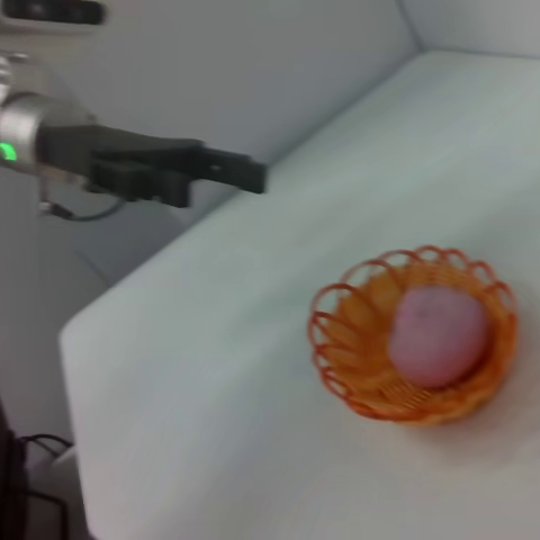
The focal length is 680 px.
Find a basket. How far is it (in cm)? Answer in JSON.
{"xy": [345, 349], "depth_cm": 54.3}
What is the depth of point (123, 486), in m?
0.617
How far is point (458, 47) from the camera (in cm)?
93.6
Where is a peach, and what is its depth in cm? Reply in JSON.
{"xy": [437, 335], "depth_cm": 46.6}
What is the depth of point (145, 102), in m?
0.861
